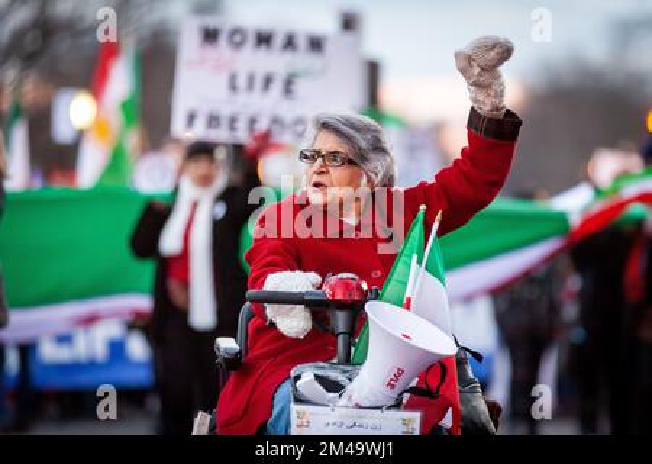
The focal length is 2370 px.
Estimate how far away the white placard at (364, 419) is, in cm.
696.8
